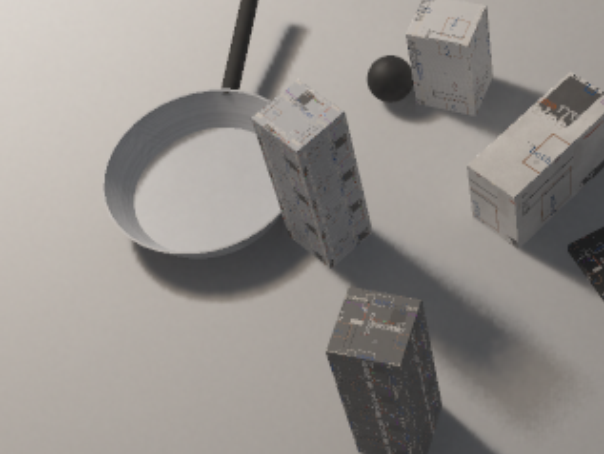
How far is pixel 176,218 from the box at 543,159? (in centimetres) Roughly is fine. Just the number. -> 44
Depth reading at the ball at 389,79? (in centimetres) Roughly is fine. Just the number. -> 151
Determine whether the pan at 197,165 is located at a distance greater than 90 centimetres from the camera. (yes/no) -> Yes
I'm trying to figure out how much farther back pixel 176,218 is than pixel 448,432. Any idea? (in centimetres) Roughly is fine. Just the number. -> 21
